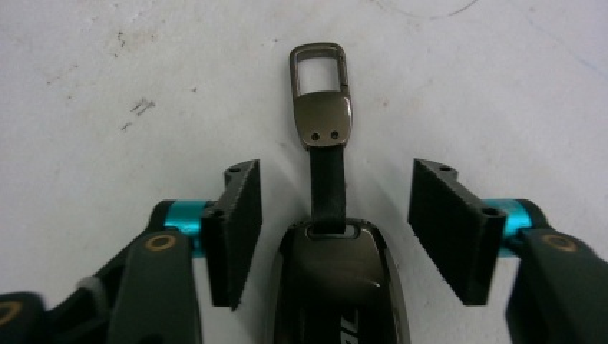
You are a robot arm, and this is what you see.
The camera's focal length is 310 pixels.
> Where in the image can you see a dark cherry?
I can't see the dark cherry here.
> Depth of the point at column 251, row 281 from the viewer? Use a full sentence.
In this image, the depth of the point at column 251, row 281 is roughly 4.1in.
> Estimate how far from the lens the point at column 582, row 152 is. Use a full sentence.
From where the picture was taken, the point at column 582, row 152 is about 4.4in away.
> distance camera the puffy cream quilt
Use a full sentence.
I can't see the puffy cream quilt here.
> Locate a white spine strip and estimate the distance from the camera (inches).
There isn't a white spine strip in this view.
